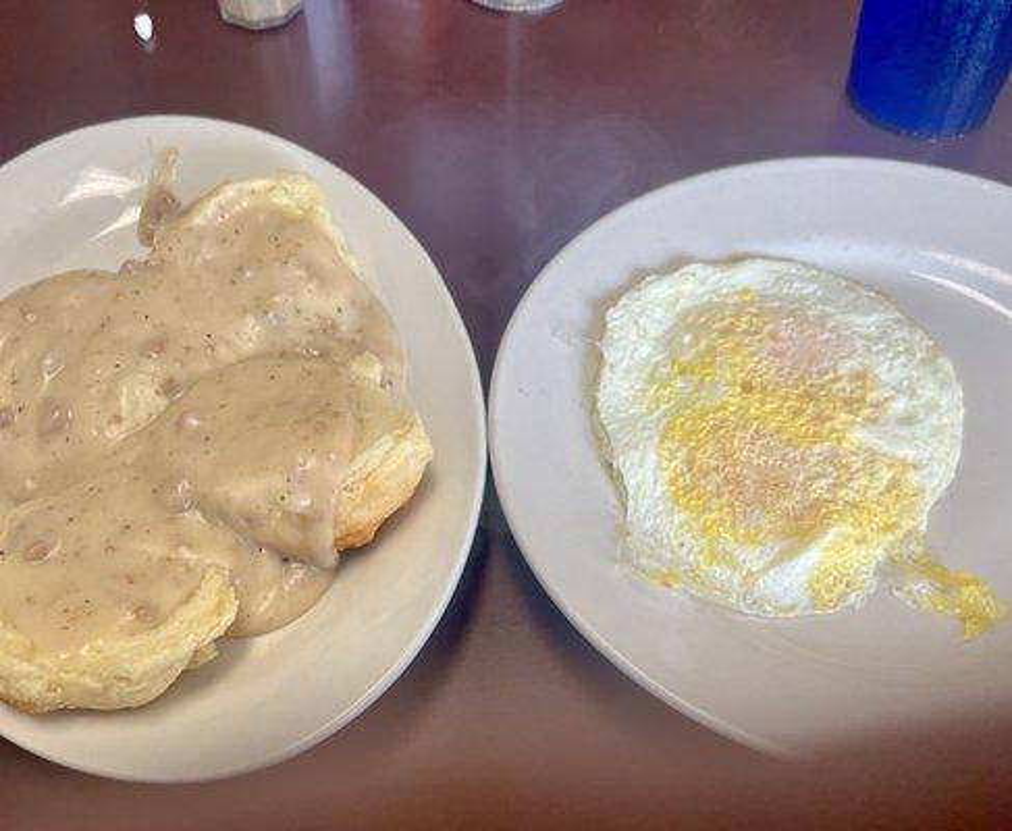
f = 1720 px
Does the egg white measure wider than 0.06 m across?
[1] Yes
[2] No
=> 1
Where along the depth axis is the egg white, counting from the camera?
[1] 0.343 m
[2] 0.945 m
[3] 0.569 m
=> 3
